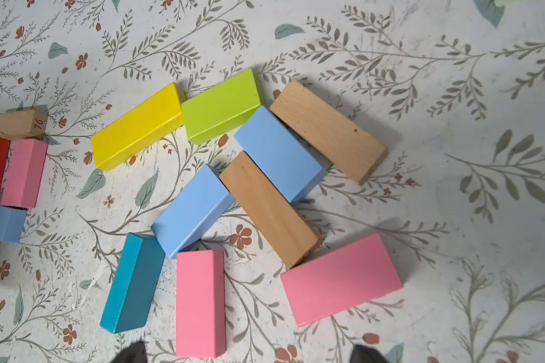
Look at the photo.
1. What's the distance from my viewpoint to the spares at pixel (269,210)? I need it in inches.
Maybe 8.2 inches.
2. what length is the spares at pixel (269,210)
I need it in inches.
Around 3.0 inches long.
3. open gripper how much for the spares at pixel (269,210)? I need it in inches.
Looks like 1.0 inches.
